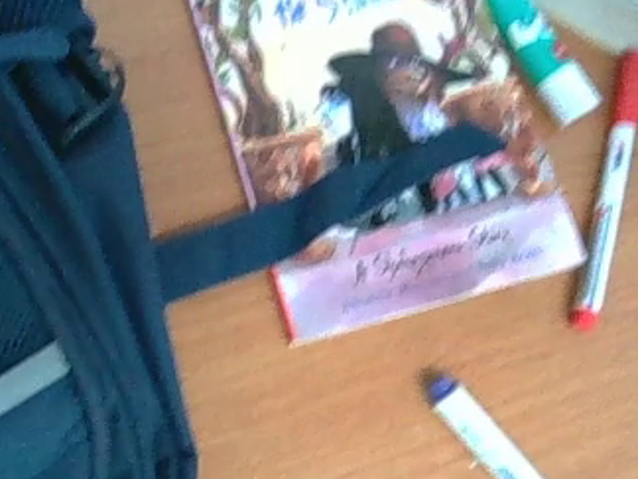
Calculate the distance from point [186, 263] to point [127, 219].
(A) 2.1 centimeters (B) 0.6 centimeters (C) 3.8 centimeters (D) 1.2 centimeters
(C) 3.8 centimeters
Calculate the distance from point [128, 207] to point [457, 213].
(A) 13.7 centimeters (B) 61.3 centimeters (C) 29.0 centimeters
(A) 13.7 centimeters
depth of point [520, 207]
(A) 15.7 centimeters (B) 33.1 centimeters (C) 7.4 centimeters
(B) 33.1 centimeters
How much further from the camera does point [384, 243] appear to be than point [128, 207]?
(A) 3.1 centimeters (B) 1.8 centimeters (C) 9.4 centimeters (D) 5.4 centimeters
(D) 5.4 centimeters
Tell me how far into the scene point [127, 219] sits, measured from the camera.
(A) 87.7 centimeters (B) 58.6 centimeters (C) 26.1 centimeters (D) 39.1 centimeters
(C) 26.1 centimeters
Q: distance between point [373, 464] and point [384, 243]?
(A) 14.3 centimeters (B) 8.7 centimeters (C) 23.4 centimeters
(B) 8.7 centimeters
